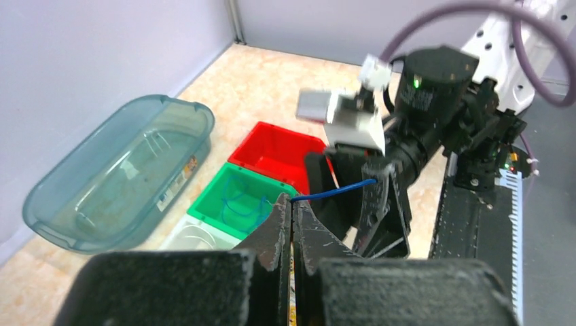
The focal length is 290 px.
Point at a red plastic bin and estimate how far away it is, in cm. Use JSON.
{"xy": [274, 147], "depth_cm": 63.0}
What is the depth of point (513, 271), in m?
0.46
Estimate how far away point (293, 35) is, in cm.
94.0
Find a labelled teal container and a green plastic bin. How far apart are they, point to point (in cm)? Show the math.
Labelled teal container: at (98, 203), depth ≈ 61.4 cm
Green plastic bin: at (234, 202), depth ≈ 58.4 cm
Difference in the image plane ≈ 29.4 cm
Depth difference = 61.4 − 58.4 = 3.0 cm
Total distance = √(difference in the image plane² + depth difference²) = √(29.4² + 3.0²) = 29.6 cm
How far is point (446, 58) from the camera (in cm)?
24.8
